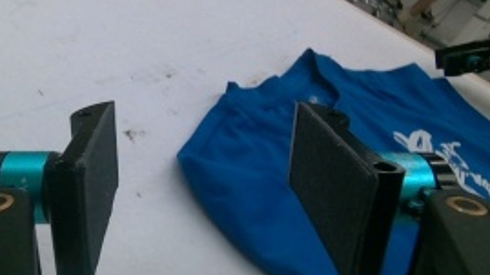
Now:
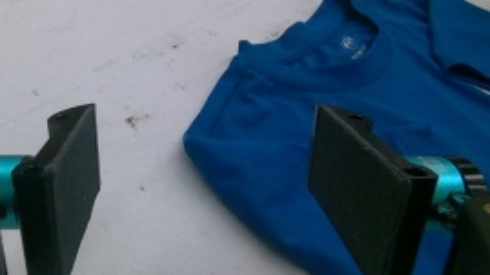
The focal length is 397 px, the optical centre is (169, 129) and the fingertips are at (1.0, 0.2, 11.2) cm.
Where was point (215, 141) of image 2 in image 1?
[209, 162]
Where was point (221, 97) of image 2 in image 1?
[210, 127]
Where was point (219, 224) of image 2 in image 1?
[205, 235]
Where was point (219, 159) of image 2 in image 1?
[213, 178]
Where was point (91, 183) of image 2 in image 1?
[112, 179]
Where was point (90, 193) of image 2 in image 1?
[111, 190]
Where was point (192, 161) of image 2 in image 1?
[184, 177]
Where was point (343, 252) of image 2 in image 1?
[313, 258]
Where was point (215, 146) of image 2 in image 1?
[209, 166]
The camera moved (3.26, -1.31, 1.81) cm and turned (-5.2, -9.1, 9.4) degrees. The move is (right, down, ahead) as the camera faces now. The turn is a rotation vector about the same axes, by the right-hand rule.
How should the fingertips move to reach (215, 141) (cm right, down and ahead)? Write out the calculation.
Same point in image 1: (209, 162)
Lens distortion: small
With the camera's turn undone = (209, 162) rotated by (5.2, 9.1, -9.4) degrees = (276, 114)
Shift in x = 276 - 215 = 61 px
Pixels from centre = 276 - 169 = 107 px
Depth = (focal length · move right - pixels from centre · move ahead) / shift = (397 · 3.26 - 107 · 1.81) / 61 = (1294.22 - 193.67) / 61 = 1100.55 / 61 = 18.0 cm
Right of the camera = (x - centre x) · depth / focal length = (215 - 169) · 18.0 / 397 = 2.1 cm
Down from the camera = (y - centre y) · depth / focal length = (141 - 129) · 18.0 / 397 = 0.5 cm
Offset = (right, down, depth) - fingertips = (2.1, 0.5, 18.0) - (1.0, 0.2, 11.2) = (1.1, 0.3, 6.8) cm
Between the fingers? no
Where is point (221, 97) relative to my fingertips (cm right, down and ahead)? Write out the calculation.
Same point in image 1: (210, 127)
Lens distortion: small
With the camera's turn undone = (210, 127) rotated by (5.2, 9.1, -9.4) degrees = (272, 78)
Shift in x = 272 - 221 = 51 px
Pixels from centre = 272 - 169 = 103 px
Depth = (focal length · move right - pixels from centre · move ahead) / shift = (397 · 3.26 - 103 · 1.81) / 51 = (1294.22 - 186.43) / 51 = 1107.79 / 51 = 21.7 cm
Right of the camera = (x - centre x) · depth / focal length = (221 - 169) · 21.7 / 397 = 2.8 cm
Down from the camera = (y - centre y) · depth / focal length = (97 - 129) · 21.7 / 397 = -1.7 cm
Offset = (right, down, depth) - fingertips = (2.8, -1.7, 21.7) - (1.0, 0.2, 11.2) = (1.8, -1.9, 10.5) cm
Between the fingers? no
